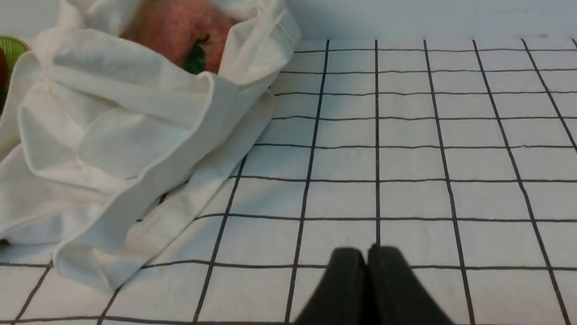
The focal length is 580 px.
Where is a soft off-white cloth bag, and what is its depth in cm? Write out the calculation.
Position in the image: (132, 125)
Edge pixels: (36, 38), (226, 177)
Span in pixels = √((226 - 36)² + (177 - 38)²) = 235 px
True span ≈ 15.5 cm
Distance = focal length · true span / span in pixels = 580 · 15.5 / 235 = 38.3 cm
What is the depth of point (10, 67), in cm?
50.8
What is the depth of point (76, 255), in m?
0.339
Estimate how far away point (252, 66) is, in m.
0.450
